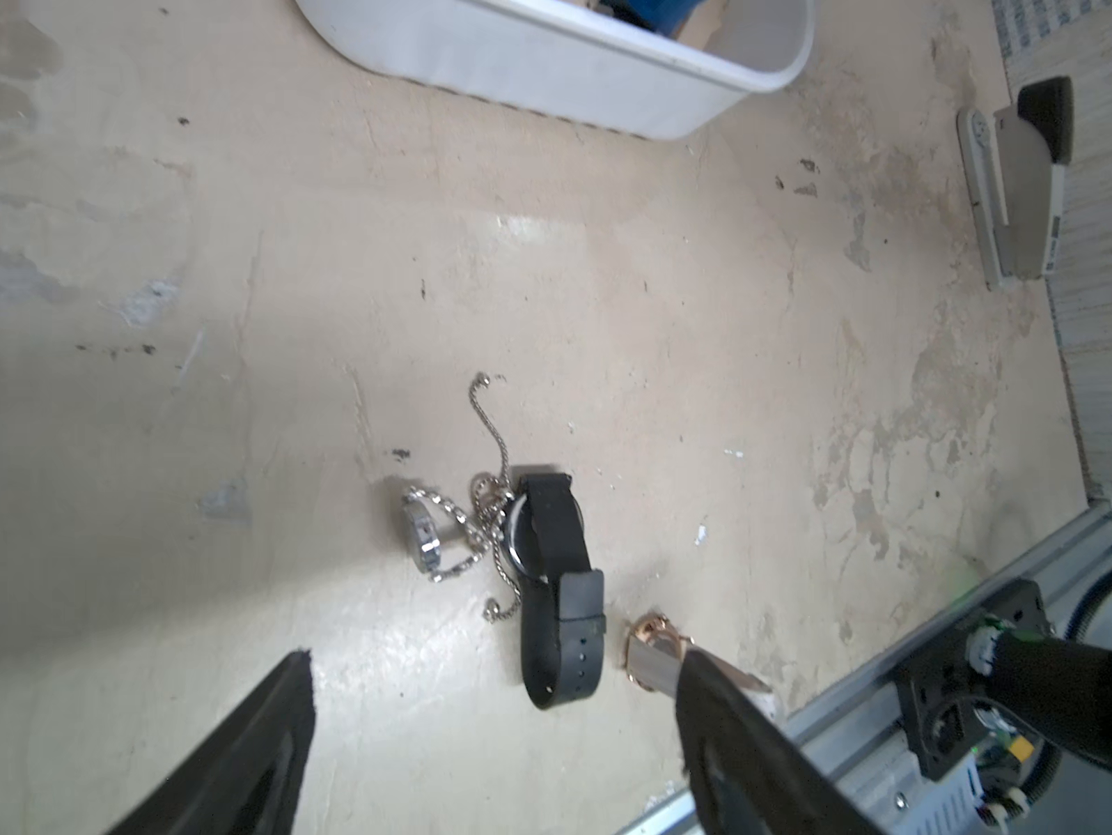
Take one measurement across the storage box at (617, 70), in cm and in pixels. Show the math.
Physical span ≈ 19.0 cm
Endpoints: (366, 70), (802, 70)
Apparent span = 802 − 366 = 436 px
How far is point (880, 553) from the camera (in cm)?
31.0
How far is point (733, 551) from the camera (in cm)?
25.6
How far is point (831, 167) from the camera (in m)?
0.327
